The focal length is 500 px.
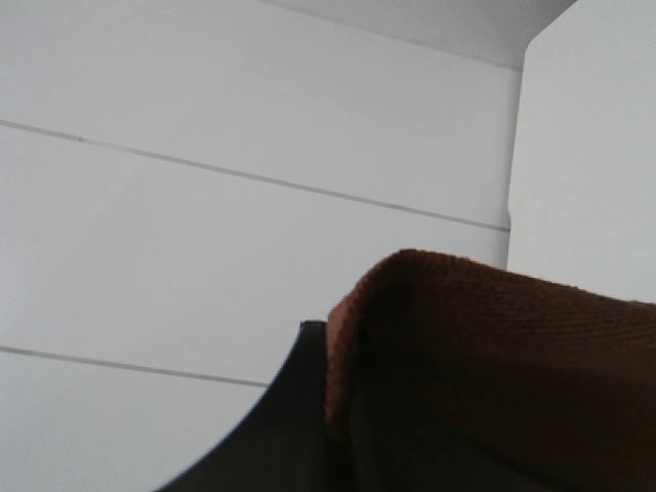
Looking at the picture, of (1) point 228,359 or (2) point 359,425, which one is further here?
(1) point 228,359

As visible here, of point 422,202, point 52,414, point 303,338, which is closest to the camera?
point 303,338

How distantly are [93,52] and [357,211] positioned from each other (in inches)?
26.13

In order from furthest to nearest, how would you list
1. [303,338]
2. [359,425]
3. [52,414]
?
[52,414] > [303,338] > [359,425]

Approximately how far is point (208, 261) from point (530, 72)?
0.86m

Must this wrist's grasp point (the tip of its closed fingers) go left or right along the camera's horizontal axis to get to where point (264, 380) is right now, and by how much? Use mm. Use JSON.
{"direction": "left", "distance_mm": 125}

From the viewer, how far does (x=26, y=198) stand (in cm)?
102.9

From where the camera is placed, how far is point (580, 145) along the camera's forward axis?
0.96 m

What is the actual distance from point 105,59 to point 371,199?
65.2 cm

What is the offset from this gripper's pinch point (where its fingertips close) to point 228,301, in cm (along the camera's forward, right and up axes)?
(93.5, -20.4, -13.1)

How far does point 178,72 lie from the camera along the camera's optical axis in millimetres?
1122

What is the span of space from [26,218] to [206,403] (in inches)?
20.34

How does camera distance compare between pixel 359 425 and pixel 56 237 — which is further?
pixel 56 237

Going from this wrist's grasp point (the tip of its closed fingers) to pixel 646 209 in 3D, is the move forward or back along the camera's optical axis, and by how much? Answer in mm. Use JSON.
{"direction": "forward", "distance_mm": 651}

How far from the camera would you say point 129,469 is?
0.97 metres

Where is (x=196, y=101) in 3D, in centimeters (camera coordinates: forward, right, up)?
(111.5, -28.5, 26.8)

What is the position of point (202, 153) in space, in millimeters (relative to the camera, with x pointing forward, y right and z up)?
(1096, -267, 153)

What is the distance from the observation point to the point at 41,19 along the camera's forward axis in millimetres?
1088

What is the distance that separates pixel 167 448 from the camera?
0.99 metres

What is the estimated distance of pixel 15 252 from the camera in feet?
3.32

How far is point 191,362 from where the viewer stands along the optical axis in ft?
3.36

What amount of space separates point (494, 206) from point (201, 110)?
707mm

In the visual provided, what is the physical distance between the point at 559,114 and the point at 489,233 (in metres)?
0.30

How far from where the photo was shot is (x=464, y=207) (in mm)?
1181

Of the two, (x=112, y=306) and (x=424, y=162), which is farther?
(x=424, y=162)

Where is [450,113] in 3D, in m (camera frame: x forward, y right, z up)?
(1.227, 0.301, 0.267)

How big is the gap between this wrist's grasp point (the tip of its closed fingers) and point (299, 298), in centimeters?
97.1
